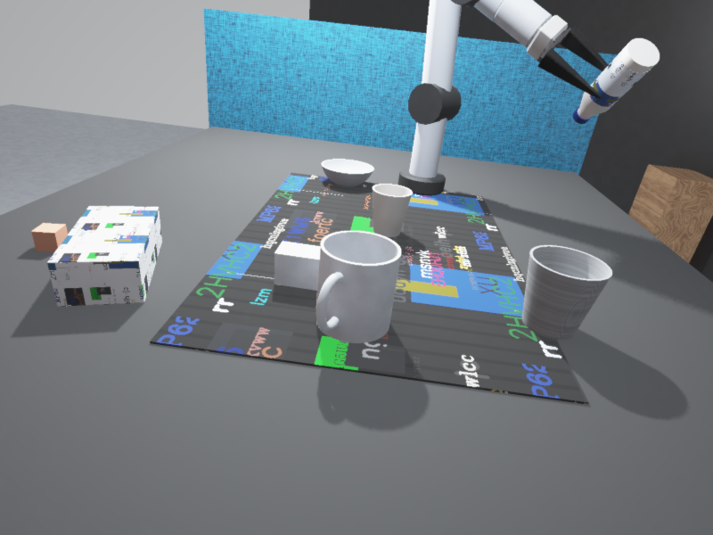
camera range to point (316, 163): 46 inches
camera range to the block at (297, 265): 23 inches
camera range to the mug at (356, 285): 18 inches
